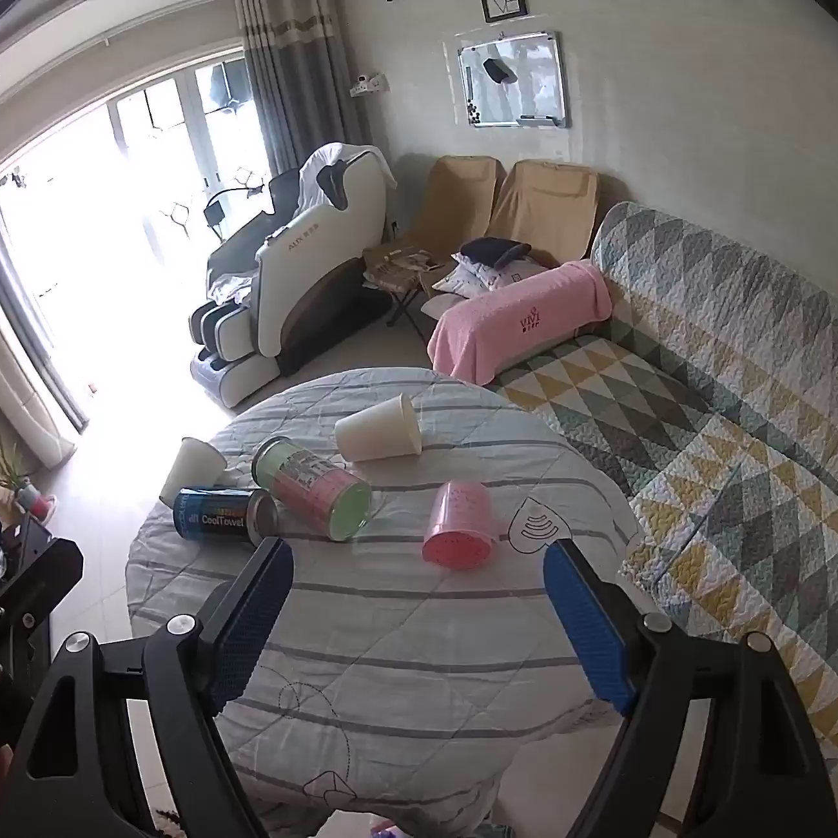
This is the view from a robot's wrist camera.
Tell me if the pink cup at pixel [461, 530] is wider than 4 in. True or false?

false

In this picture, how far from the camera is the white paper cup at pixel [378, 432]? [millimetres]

approx. 443 mm

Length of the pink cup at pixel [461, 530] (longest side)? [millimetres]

approx. 84 mm

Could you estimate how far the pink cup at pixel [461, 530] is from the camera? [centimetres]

approx. 32.7 cm

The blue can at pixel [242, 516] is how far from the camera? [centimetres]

approx. 37.6 cm

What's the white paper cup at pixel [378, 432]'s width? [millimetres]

approx. 59 mm

